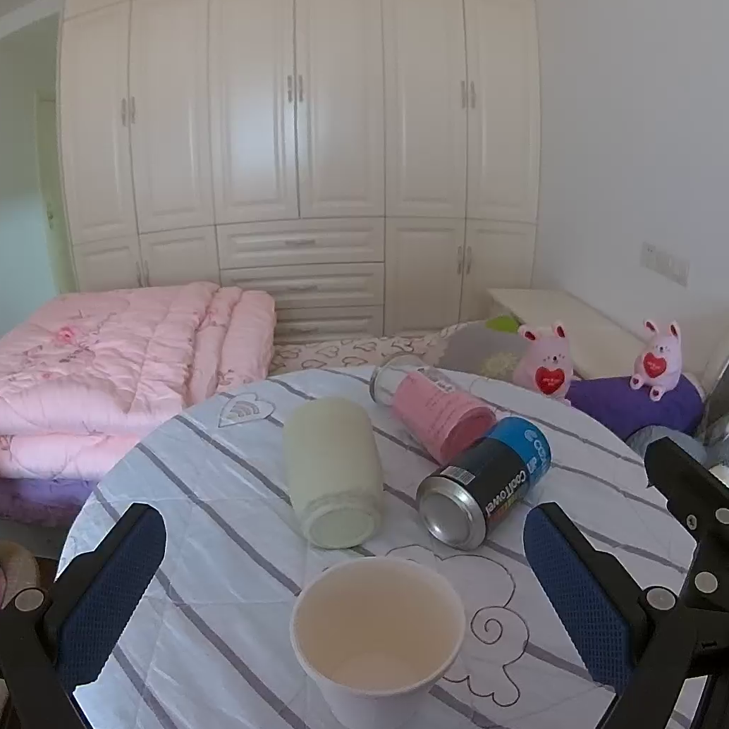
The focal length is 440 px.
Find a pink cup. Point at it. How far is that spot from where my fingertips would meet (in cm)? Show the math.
Where the fingertips would meet: pixel (340, 495), depth ≈ 13.1 cm
Pink cup: pixel (443, 415), depth ≈ 36.8 cm
Ahead = object depth - fingertip depth = 36.8 - 13.1 = 23.7 cm
Right of the fingertips ≈ 8.8 cm
Down from the fingertips ≈ -0.5 cm
Straight-line distance = sqrt(ahead^2 + right^2 + down^2) = sqrt(23.7^2 + 8.8^2 + (-0.5)^2) = 25.3 cm
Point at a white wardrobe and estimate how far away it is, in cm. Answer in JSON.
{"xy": [302, 110], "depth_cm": 164.8}
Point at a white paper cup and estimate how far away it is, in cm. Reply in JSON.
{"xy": [376, 632], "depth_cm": 20.2}
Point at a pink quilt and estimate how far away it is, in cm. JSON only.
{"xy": [82, 380], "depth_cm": 85.2}
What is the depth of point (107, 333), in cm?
111.9
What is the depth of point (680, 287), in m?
1.02
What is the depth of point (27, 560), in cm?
56.2
